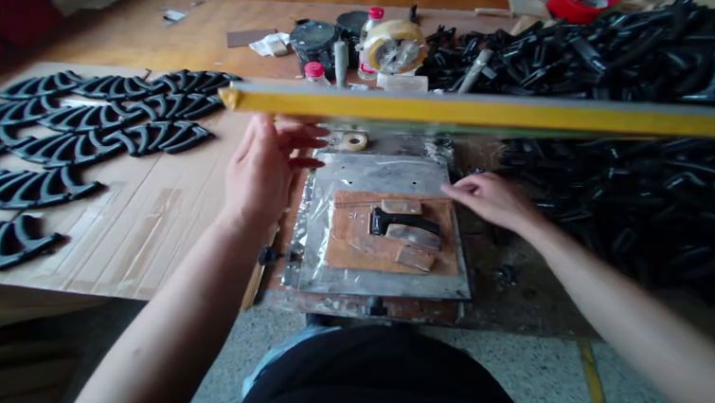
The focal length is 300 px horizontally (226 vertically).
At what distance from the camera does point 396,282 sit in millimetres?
466

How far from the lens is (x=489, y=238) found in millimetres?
578

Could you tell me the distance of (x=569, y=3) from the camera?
61.0 centimetres

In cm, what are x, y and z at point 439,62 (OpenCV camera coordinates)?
(21.8, -48.4, 71.0)

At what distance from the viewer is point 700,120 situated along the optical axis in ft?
0.442

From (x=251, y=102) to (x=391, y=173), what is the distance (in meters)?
0.420

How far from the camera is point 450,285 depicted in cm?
47.0

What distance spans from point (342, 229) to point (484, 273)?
258 millimetres

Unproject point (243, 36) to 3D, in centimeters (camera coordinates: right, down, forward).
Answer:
(-37.7, -71.5, 84.4)

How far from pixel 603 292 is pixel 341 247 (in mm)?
306

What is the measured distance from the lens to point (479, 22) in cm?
88.7

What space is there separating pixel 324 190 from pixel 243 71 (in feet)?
1.881

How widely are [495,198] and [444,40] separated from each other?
2.639ft

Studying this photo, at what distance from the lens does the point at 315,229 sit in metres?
0.495

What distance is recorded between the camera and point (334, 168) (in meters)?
0.538

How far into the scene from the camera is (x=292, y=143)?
28.7 cm

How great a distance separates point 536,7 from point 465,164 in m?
0.608

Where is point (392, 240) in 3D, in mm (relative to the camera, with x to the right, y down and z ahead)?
(52, 77, 481)
